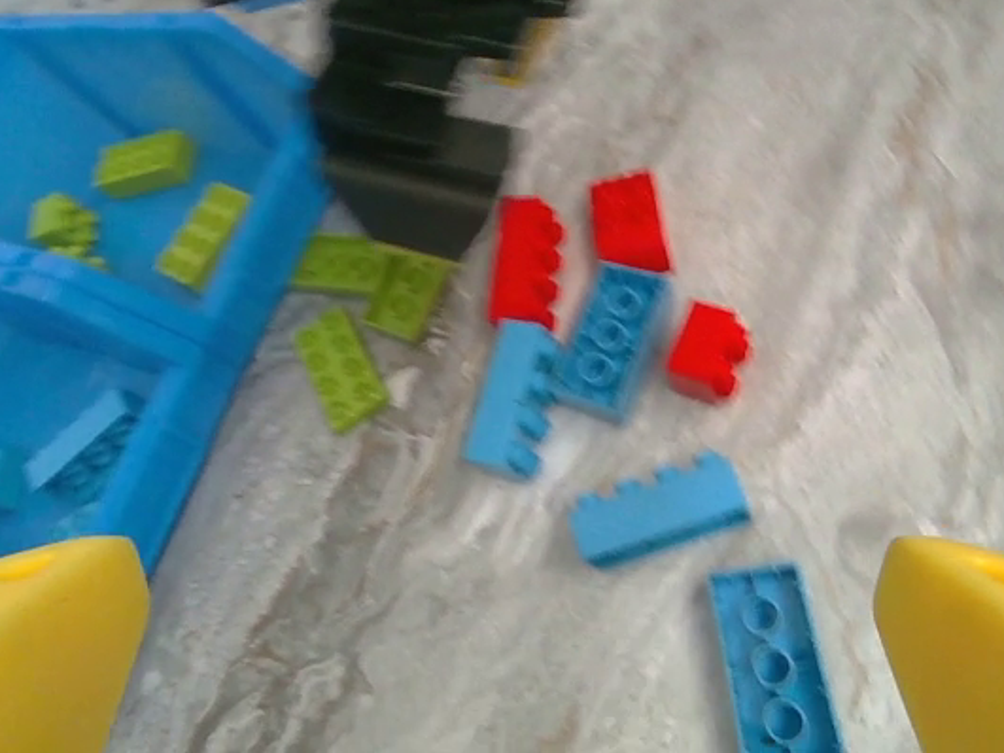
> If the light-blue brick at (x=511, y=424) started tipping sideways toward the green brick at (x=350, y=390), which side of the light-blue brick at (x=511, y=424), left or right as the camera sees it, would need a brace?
left
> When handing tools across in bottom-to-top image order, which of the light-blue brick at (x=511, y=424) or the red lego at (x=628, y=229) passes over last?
the red lego
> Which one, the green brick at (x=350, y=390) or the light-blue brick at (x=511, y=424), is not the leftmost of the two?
the light-blue brick
